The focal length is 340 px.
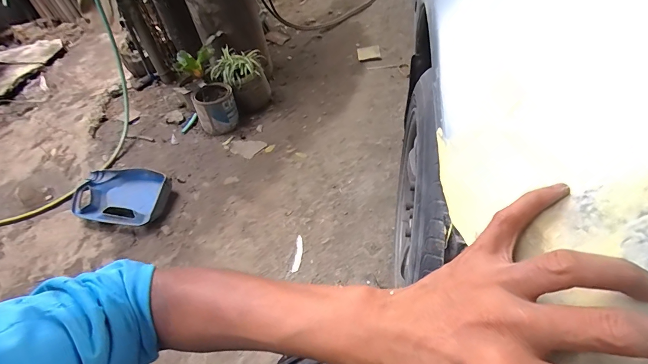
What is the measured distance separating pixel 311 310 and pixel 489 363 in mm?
116

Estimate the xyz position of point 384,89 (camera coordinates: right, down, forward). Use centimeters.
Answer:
(26.4, -40.9, 150.0)

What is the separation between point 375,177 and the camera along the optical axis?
115.5cm

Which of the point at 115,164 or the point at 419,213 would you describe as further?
the point at 115,164

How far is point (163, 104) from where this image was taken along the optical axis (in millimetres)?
1587

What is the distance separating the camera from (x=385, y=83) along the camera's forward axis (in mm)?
1546

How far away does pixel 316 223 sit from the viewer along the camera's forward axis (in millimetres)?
1032

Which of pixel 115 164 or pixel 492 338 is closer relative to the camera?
pixel 492 338

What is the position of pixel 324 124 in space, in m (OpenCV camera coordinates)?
(0.003, -0.230, 1.375)

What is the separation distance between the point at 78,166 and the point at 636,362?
1627mm

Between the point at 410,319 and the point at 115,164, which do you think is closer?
the point at 410,319

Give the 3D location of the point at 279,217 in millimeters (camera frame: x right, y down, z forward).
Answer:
(-141, 114, 1079)

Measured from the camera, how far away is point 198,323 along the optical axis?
0.260 meters

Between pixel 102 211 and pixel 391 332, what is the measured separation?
46.23 inches

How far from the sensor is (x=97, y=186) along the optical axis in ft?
3.887

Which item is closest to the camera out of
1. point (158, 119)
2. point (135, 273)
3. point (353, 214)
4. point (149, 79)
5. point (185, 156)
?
point (135, 273)

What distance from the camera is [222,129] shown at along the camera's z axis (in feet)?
4.450

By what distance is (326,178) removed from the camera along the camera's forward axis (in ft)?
3.870

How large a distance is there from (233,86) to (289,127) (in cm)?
27.3

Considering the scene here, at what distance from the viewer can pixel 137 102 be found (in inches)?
63.31

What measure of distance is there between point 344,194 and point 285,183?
0.211 metres

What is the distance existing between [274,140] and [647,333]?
1.253 meters

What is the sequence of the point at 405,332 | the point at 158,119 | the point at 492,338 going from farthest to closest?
the point at 158,119, the point at 405,332, the point at 492,338
